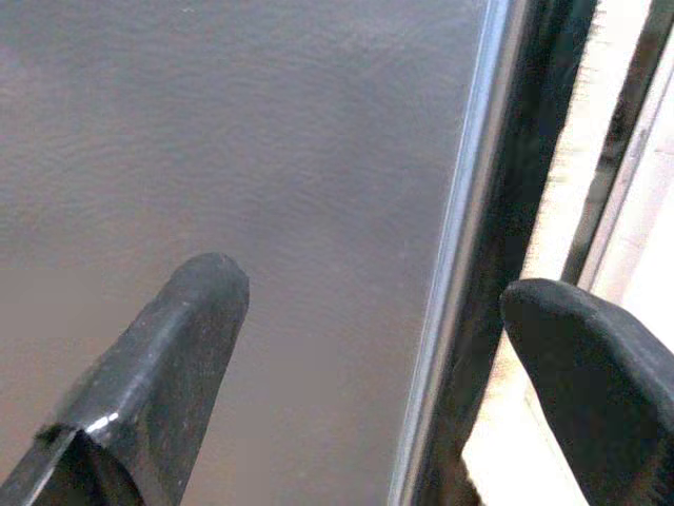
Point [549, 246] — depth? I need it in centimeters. That's 13.0 centimeters.
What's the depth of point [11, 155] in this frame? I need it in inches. Approximately 4.9 inches.
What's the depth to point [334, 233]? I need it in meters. I'd estimate 0.128 meters.
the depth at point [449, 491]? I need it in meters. Approximately 0.161 meters.
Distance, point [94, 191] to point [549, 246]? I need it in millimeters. 138 millimeters
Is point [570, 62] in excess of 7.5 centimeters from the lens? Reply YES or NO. YES
